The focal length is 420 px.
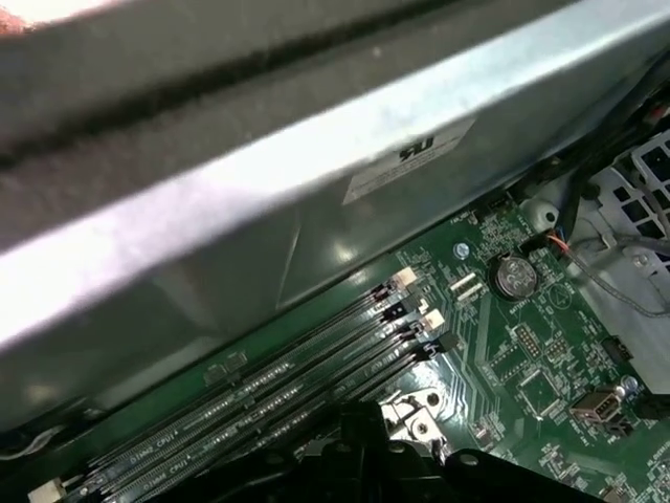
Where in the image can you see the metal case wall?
(313, 211)

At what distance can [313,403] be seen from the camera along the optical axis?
16.6cm

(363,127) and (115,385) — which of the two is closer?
(363,127)

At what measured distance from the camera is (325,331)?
0.175 meters

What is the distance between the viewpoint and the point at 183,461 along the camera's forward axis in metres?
0.151

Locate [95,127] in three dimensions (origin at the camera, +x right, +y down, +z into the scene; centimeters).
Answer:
(-1.6, -0.8, 2.7)

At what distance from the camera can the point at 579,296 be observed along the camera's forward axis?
0.672ft

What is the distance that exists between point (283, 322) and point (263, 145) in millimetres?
149

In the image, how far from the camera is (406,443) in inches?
4.44

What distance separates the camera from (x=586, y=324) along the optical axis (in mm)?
201

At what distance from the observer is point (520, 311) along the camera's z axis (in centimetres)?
19.6

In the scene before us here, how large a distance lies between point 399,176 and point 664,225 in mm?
175

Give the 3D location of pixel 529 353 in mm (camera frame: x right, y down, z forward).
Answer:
(90, 45, 190)

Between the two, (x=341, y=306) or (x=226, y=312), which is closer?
(x=226, y=312)

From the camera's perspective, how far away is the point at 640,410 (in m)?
0.189

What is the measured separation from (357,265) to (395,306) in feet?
0.079

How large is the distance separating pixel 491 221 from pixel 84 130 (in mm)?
204

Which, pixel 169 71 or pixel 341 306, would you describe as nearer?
pixel 169 71
